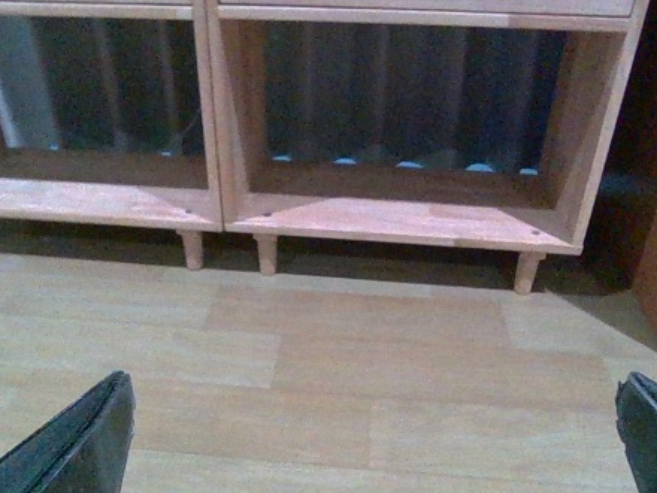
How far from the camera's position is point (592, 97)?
0.90m

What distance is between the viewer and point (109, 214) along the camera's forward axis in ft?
3.48

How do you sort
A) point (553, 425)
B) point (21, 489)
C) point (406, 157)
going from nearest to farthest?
point (21, 489) < point (553, 425) < point (406, 157)

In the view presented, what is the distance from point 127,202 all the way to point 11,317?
281 millimetres

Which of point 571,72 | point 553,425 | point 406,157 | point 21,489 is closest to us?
point 21,489

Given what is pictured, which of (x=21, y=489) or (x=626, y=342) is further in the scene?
(x=626, y=342)

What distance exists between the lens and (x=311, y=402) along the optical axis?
835mm

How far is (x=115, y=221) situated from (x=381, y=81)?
0.57 metres

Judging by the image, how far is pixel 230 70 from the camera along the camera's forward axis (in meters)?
0.90

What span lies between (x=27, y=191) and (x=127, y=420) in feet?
3.85

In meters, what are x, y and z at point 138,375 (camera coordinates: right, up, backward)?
(-0.282, -0.191, -0.872)

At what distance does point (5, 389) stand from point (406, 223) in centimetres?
68.6

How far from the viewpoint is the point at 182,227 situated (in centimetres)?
104.0

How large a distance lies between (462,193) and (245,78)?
1.509 ft

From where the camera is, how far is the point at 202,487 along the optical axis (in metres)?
0.71

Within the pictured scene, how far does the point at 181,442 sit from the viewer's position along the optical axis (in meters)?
0.77

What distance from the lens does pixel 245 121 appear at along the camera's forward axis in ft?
3.36

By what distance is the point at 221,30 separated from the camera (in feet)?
2.78

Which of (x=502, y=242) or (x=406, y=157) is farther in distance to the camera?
(x=406, y=157)

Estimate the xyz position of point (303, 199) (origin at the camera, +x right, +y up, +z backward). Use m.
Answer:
(-0.046, 0.088, -1.121)

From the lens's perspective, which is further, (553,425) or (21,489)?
(553,425)

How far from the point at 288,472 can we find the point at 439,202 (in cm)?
59.2

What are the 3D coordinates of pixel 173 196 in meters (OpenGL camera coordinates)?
(-0.290, 0.094, -1.117)
